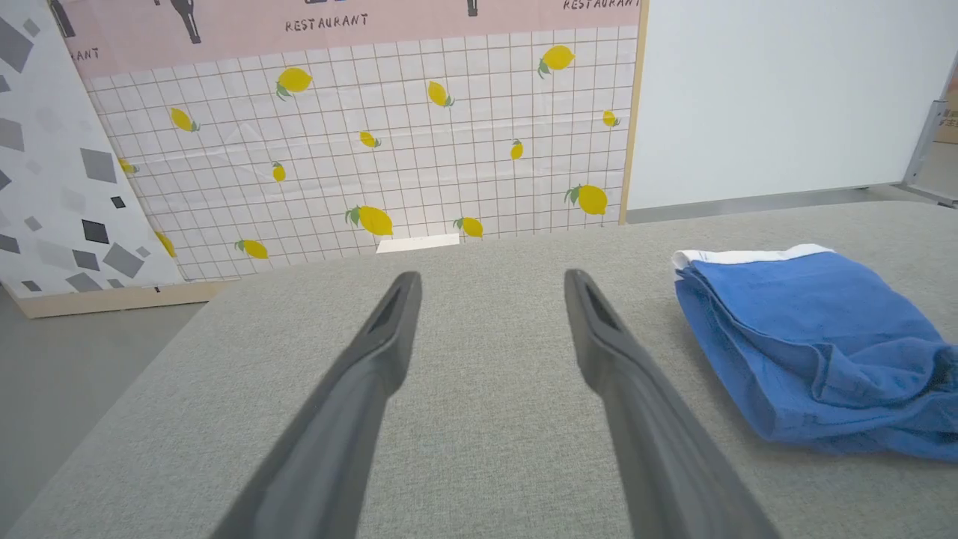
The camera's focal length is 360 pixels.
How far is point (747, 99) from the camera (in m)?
1.080
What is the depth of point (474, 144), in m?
0.894
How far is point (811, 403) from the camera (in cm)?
19.2
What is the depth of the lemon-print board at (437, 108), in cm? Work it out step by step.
Actual span ≈ 123.6 cm
Endpoints: (117, 153), (632, 82)
Span in the image = √((632 − 117)² + (153 − 82)²) = 520 px
Depth = focal length × actual span ÷ span in the image = 360 × 123.6 ÷ 520 = 85.6 cm
